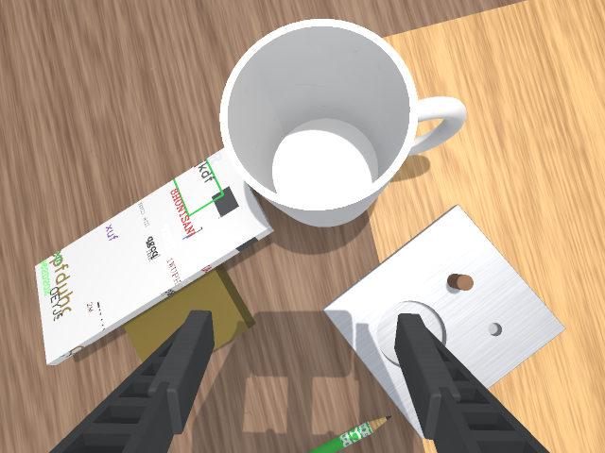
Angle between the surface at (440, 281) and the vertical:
90°
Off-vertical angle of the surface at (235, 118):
0°
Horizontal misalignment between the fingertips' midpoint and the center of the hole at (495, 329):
4 in
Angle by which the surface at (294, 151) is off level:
0°
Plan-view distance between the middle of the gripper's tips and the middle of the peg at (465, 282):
3 in
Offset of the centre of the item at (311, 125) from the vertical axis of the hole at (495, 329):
6 in
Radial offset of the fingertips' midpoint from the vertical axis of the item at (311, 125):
3 in
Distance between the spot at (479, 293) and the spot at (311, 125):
6 in
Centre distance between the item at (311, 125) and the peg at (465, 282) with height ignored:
4 in
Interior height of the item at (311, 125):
4 in
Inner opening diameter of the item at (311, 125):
3 in
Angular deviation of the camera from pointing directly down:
8°
